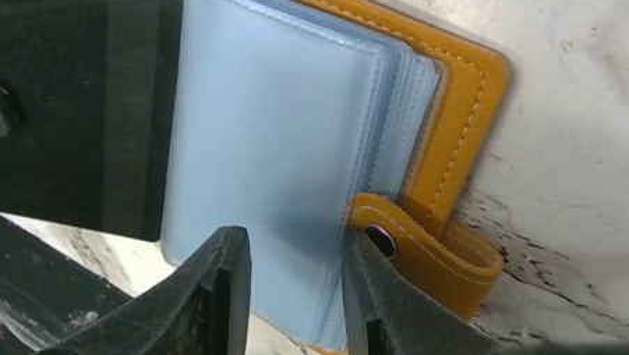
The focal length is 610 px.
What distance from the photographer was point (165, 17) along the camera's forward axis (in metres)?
0.150

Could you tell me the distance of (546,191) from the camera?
12.6 centimetres

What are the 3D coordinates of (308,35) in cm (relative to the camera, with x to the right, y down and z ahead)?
(-0.1, -3.0, 12.8)

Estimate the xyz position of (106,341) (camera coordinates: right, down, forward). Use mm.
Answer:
(-27, 22, 80)

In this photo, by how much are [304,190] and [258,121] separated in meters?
0.020

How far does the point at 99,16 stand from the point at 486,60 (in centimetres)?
9.5

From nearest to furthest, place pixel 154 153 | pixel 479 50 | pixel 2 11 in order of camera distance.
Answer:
pixel 479 50 < pixel 2 11 < pixel 154 153

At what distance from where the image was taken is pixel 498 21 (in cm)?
11.7

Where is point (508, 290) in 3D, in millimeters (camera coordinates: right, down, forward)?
(45, 26, 141)

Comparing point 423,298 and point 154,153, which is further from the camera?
point 154,153

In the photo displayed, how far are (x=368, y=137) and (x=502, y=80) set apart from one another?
0.099 feet

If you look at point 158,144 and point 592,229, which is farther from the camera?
point 158,144

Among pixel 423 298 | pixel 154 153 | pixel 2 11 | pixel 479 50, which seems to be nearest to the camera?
pixel 423 298

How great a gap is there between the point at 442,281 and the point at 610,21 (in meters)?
0.065

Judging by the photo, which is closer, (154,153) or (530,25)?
(530,25)

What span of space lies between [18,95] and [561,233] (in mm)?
143

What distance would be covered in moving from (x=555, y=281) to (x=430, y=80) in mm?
53

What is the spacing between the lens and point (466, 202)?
137 mm

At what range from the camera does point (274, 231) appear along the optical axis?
158mm

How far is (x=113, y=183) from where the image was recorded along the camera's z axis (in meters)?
0.180

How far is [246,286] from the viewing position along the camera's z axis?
0.143 m

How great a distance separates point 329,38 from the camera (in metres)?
0.126

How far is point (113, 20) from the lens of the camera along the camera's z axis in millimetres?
151
